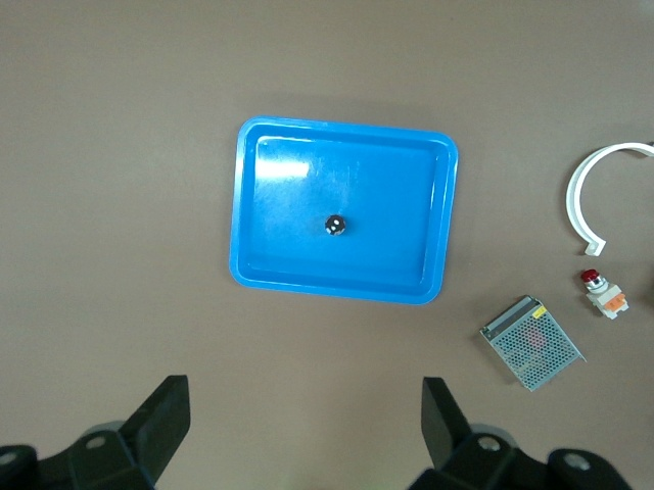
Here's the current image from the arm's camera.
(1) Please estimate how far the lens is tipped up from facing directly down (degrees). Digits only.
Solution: 7
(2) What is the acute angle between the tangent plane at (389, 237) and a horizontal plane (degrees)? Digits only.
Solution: 1
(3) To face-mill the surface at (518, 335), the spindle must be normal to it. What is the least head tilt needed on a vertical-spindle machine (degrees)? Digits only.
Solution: 4
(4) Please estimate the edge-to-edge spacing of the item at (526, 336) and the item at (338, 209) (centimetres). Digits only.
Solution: 9.9
